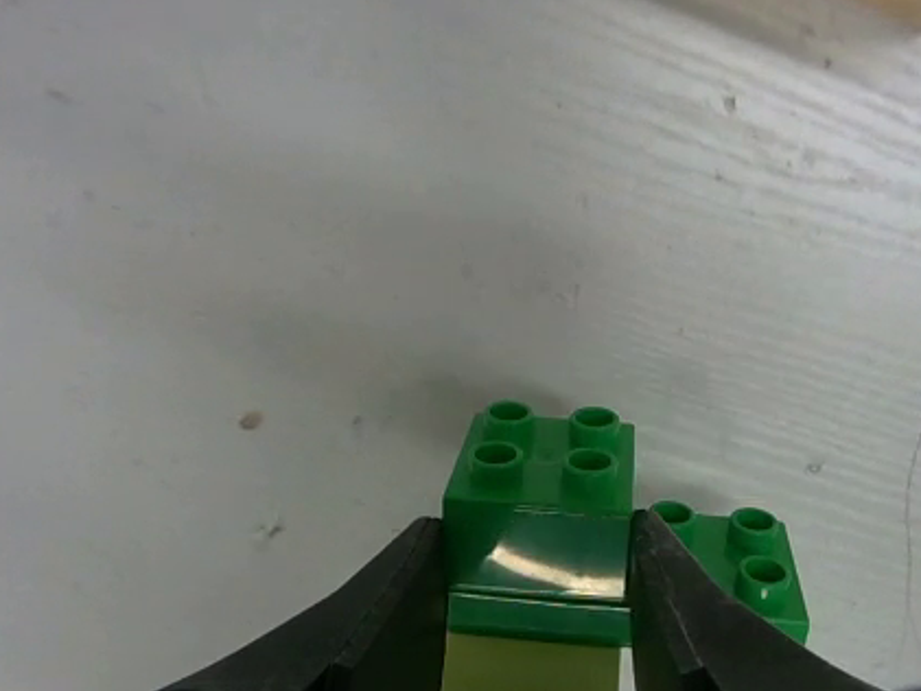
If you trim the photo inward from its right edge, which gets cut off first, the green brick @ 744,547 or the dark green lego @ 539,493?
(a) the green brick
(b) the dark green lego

a

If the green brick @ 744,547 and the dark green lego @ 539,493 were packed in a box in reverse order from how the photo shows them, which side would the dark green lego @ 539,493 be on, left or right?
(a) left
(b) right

b

